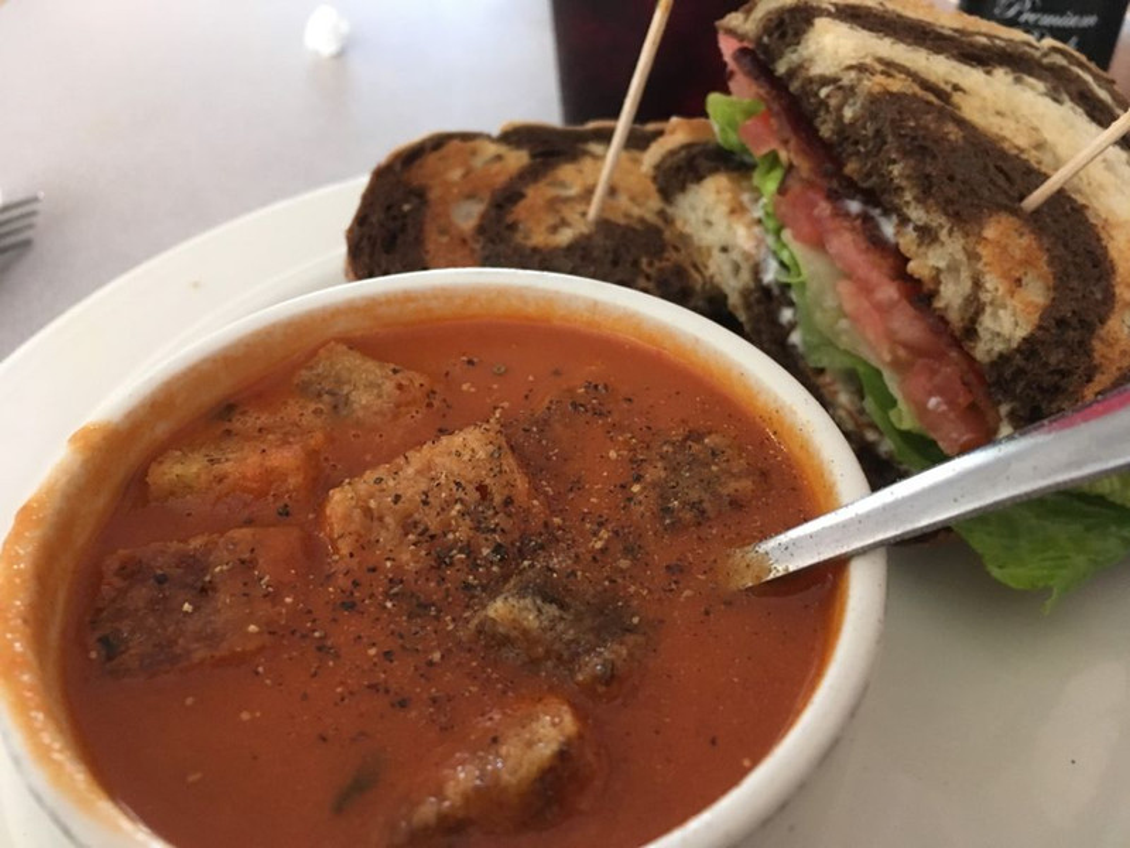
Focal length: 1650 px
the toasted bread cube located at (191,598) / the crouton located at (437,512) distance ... 3.3 centimeters
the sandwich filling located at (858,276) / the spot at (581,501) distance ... 7.2 centimeters
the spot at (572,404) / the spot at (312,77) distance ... 18.5 centimeters
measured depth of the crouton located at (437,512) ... 21.5 centimeters
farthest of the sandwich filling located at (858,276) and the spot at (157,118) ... the spot at (157,118)
